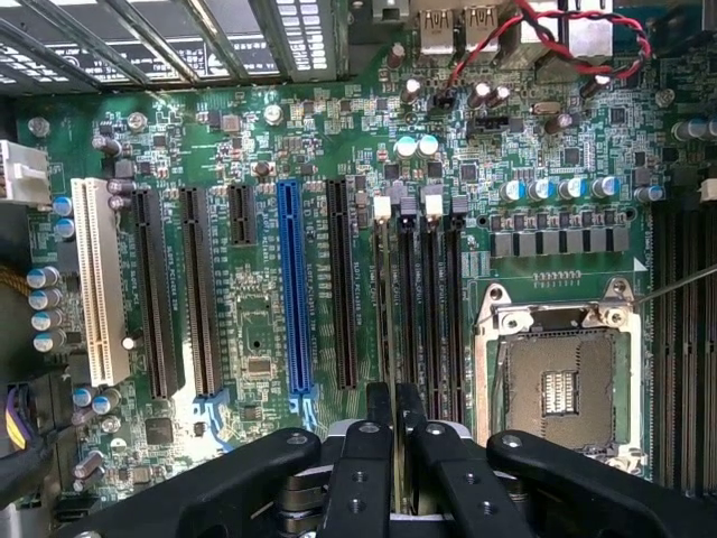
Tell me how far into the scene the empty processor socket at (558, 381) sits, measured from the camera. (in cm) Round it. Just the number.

20

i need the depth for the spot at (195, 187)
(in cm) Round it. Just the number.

18

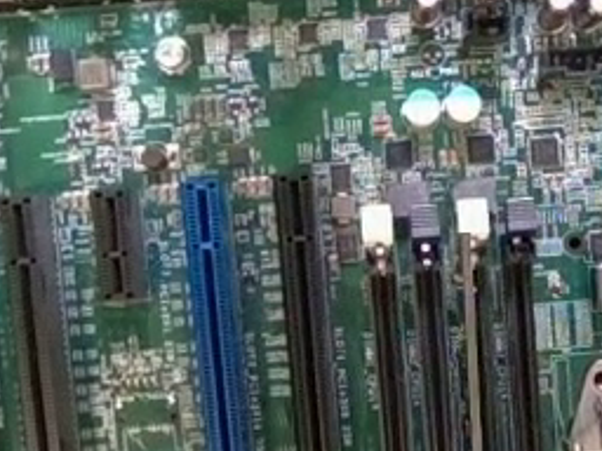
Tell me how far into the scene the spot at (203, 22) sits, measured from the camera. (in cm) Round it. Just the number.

22

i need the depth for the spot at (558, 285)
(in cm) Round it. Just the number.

21

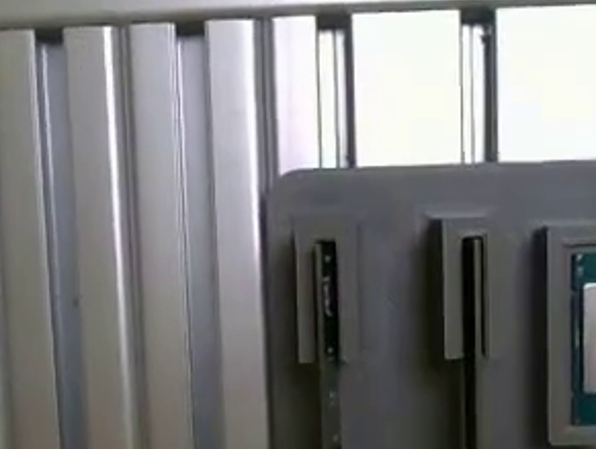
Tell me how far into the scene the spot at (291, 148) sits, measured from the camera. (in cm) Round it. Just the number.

23

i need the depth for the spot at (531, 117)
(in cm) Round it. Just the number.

23

